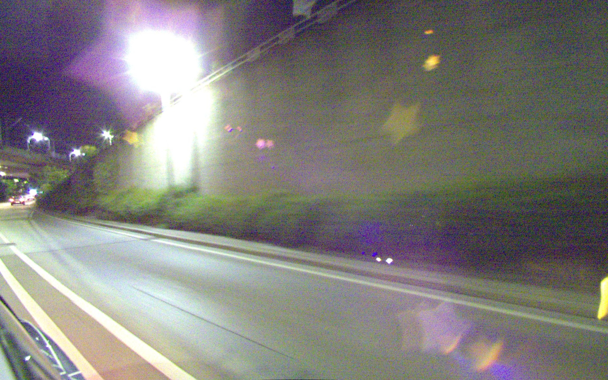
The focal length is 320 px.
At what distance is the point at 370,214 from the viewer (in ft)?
19.5

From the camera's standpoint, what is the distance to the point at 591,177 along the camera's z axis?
412 cm

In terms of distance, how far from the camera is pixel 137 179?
17074 millimetres

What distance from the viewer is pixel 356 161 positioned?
301 inches

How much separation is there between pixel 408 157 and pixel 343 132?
1782 mm

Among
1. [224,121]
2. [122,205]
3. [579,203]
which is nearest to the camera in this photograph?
[579,203]

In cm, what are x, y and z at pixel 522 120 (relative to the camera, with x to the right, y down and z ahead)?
(385, -116, 546)

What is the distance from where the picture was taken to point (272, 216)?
7.89m

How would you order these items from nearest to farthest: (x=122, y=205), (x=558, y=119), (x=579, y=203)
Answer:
1. (x=579, y=203)
2. (x=558, y=119)
3. (x=122, y=205)

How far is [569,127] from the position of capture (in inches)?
200

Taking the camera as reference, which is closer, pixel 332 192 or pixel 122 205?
pixel 332 192

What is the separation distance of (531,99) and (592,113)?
2.73ft

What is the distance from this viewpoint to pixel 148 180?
1598 centimetres

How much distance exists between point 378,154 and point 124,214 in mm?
13695

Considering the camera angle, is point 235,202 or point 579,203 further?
point 235,202

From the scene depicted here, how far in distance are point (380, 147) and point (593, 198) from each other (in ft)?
12.6

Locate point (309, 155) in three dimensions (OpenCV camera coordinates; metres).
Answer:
(0.27, -0.88, 8.62)

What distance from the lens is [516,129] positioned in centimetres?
553

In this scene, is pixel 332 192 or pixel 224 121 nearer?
pixel 332 192

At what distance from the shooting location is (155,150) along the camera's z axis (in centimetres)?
1522

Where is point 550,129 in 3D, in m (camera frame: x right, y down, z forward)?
(4.14, -0.95, 5.20)

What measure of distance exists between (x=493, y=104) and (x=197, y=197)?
922cm

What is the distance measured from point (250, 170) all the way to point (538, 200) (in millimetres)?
7790
